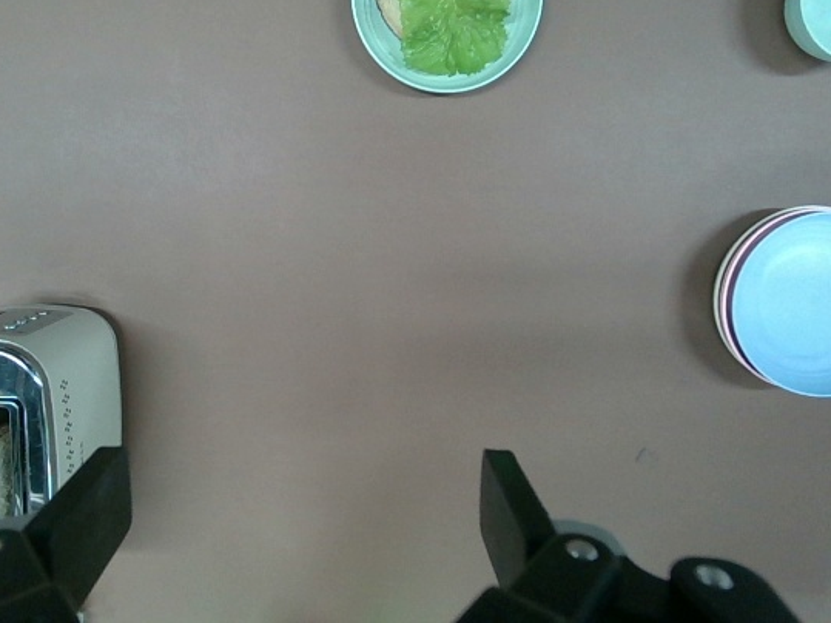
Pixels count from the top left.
- the toaster lateral offset from jaws: left by 26.2 cm
- the toaster approach-axis distance ahead of gripper: 34.9 cm
